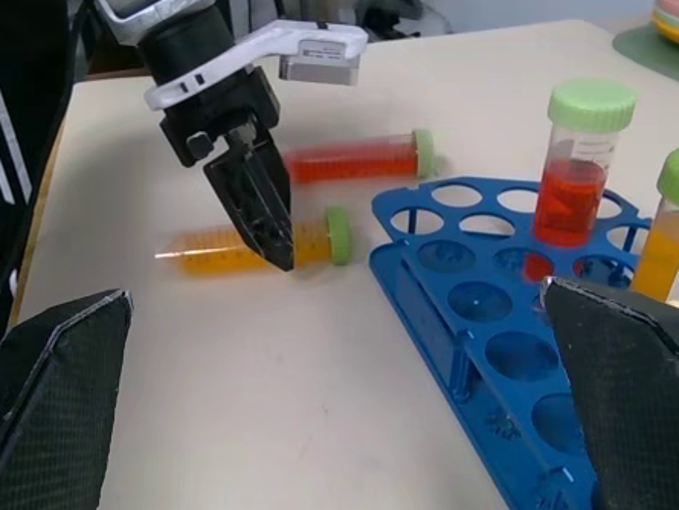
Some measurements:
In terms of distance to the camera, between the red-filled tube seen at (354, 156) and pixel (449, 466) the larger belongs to the red-filled tube seen at (354, 156).
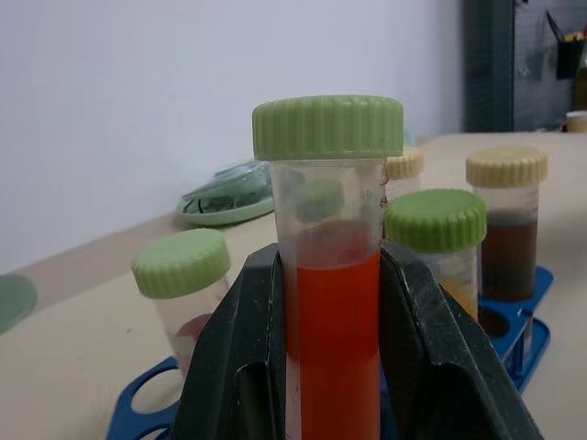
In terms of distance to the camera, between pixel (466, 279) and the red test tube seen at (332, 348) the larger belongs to pixel (466, 279).
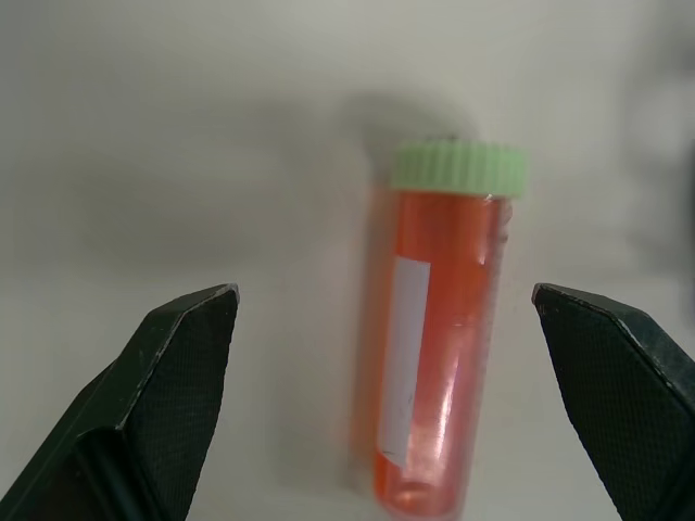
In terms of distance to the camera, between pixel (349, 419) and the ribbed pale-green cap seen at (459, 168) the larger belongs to pixel (349, 419).
